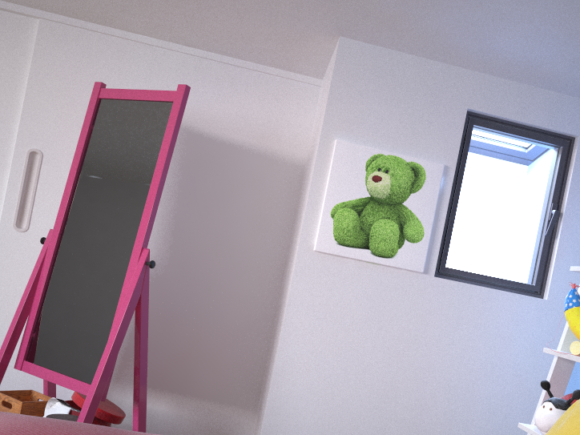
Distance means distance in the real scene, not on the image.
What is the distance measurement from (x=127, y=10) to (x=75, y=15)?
0.85 feet

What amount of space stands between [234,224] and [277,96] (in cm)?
59

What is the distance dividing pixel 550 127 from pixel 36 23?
7.11 feet

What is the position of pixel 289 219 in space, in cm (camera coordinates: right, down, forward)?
(0, 1, 314)

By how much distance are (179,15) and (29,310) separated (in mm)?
1280

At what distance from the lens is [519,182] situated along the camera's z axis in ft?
9.63

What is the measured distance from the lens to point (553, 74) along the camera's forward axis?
2.80m

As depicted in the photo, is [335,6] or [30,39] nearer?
[335,6]

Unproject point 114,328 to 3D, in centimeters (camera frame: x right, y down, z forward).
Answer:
(-59, 38, 242)

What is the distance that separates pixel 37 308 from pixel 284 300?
94 centimetres

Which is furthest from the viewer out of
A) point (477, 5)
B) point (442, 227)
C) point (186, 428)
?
point (186, 428)

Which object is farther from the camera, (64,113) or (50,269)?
(64,113)

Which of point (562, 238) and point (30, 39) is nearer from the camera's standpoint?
point (562, 238)

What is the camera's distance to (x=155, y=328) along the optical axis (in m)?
3.06

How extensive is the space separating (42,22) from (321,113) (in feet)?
3.99

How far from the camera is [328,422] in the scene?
108 inches

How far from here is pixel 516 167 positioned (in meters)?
2.94

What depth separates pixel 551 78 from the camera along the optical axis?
111 inches

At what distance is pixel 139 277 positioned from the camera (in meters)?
2.46

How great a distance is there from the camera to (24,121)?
3052mm

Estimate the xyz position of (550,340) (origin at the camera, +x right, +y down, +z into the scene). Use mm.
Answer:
(1081, 508, 2848)

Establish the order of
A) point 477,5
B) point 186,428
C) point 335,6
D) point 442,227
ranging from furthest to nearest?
point 186,428 → point 442,227 → point 335,6 → point 477,5

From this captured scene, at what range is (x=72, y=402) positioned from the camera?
270 centimetres
